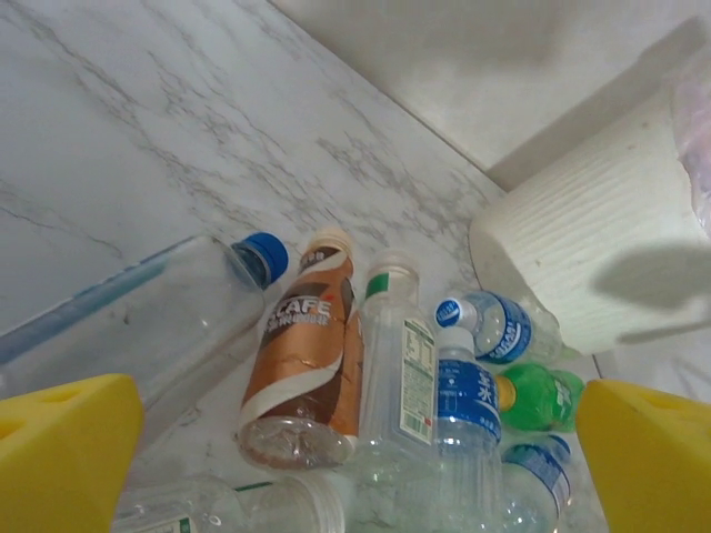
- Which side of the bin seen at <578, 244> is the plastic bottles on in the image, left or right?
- Left
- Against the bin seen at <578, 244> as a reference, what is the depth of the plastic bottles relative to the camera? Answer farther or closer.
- Closer
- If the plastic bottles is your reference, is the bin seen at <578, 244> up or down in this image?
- Up
